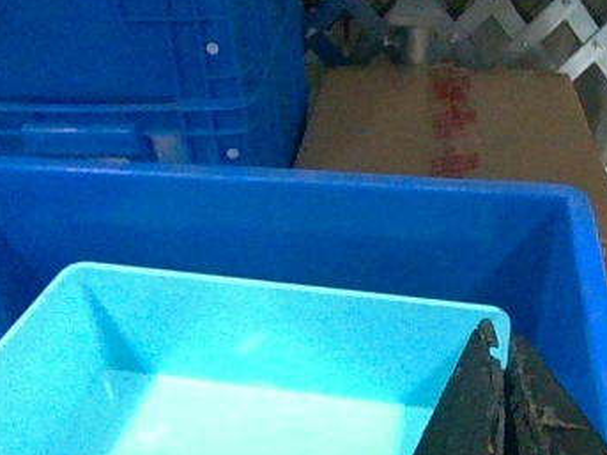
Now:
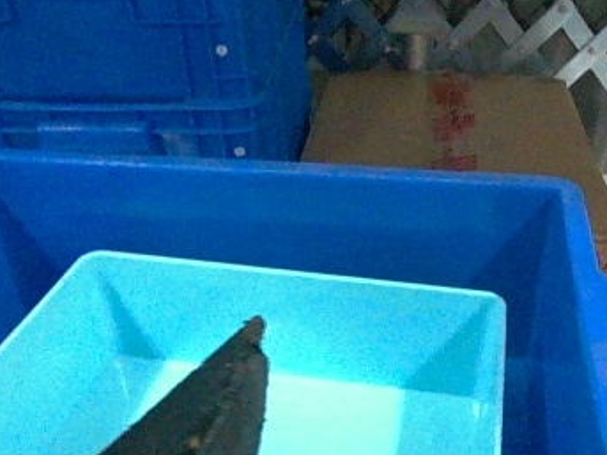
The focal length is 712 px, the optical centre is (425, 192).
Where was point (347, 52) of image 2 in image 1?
[345, 45]
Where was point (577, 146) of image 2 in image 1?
[582, 143]
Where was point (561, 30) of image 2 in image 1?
[565, 23]
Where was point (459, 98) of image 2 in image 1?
[460, 93]
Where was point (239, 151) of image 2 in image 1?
[233, 152]
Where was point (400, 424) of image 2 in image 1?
[400, 442]
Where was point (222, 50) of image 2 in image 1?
[213, 48]
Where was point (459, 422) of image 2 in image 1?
hidden
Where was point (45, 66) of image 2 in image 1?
[28, 65]
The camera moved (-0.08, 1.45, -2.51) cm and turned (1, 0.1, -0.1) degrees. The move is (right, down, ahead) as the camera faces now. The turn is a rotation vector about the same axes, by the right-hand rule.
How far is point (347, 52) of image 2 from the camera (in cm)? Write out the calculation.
In image 1: (345, 45)
Lens distortion: small
Corrected for the turn = (345, 45) rotated by (-1, -0.1, 0.1) degrees = (344, 58)
Parallax in y = 58 − 52 = 6 px, too small to triangulate
Estimated depth ≈ 117.9 cm
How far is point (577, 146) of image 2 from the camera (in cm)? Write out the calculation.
In image 1: (582, 143)
Lens distortion: small
Corrected for the turn = (582, 143) rotated by (-1, -0.1, 0.1) degrees = (581, 156)
Parallax in y = 156 − 146 = 10 px
Pixels from centre = 156 − 192 = -36 px
Depth = (focal length × move down − pixels from centre × move ahead) / parallax = (712 × 1.45 − (-36) × (-2.51)) / 10 = (1032.4 − 90.36) / 10 = 942.04 / 10 = 94.2 cm
